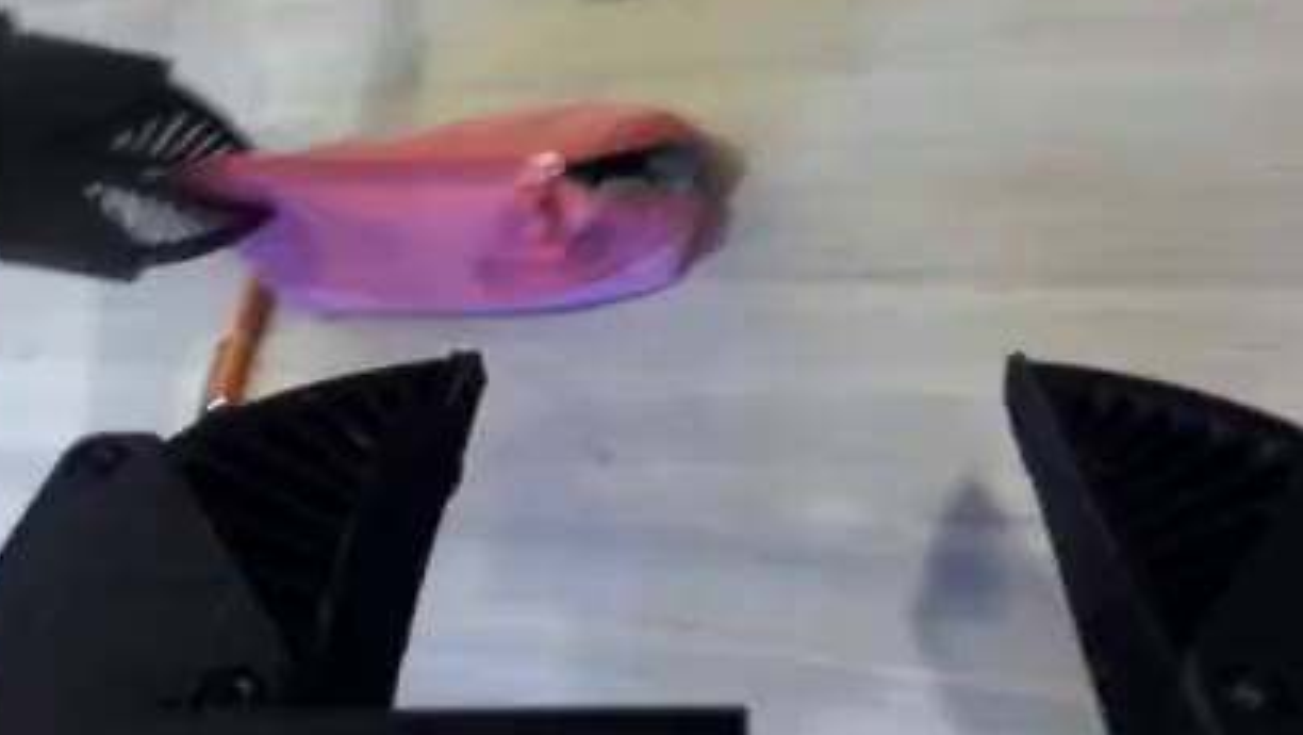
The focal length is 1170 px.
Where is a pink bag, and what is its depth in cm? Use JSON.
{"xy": [509, 212], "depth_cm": 43.0}
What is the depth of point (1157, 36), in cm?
44.4
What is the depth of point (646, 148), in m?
0.441
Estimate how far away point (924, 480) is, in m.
0.434
